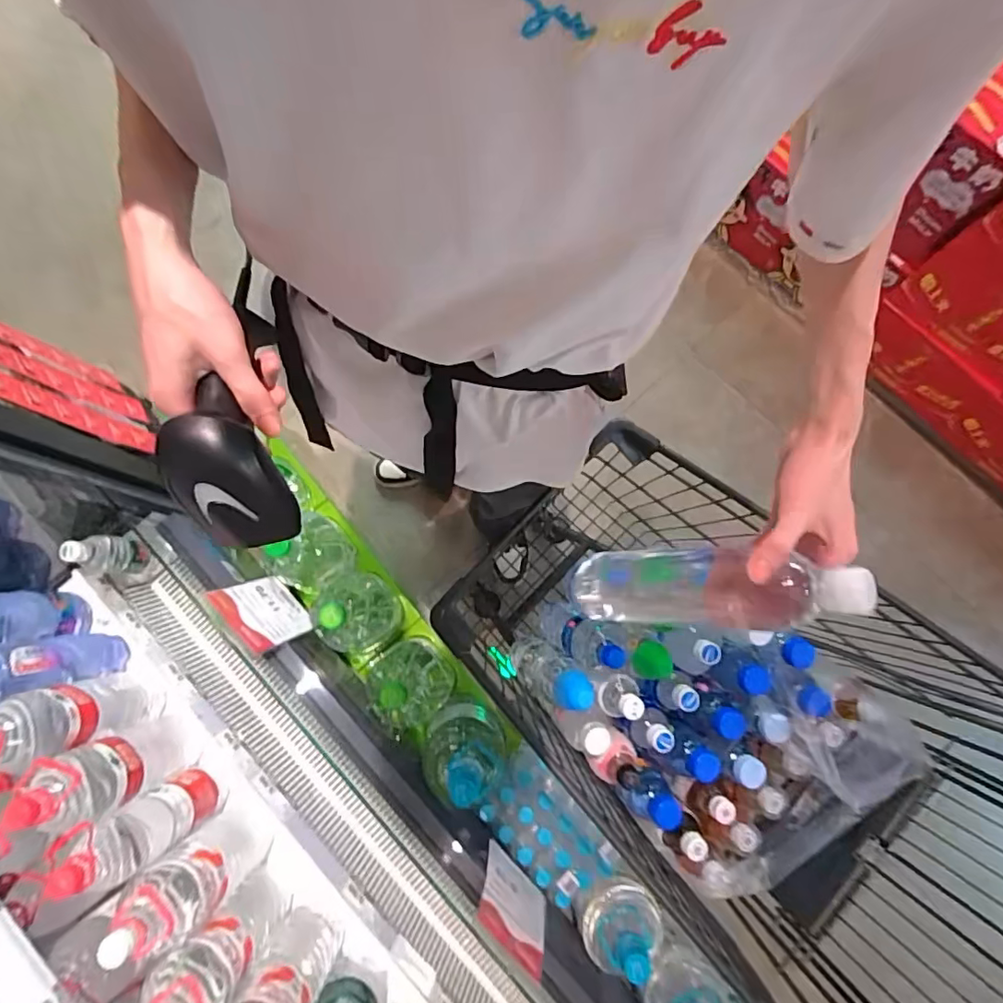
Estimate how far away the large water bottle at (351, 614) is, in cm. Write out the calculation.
Endpoints: (309, 613), (404, 613)
Physical span ≈ 20.4 cm
Span in pixels = 404 − 309 = 95 px
Focal length ≈ 550 px
Depth = focal length × physical span / span in pixels = 550 × 20.4 / 95 = 118.1 cm
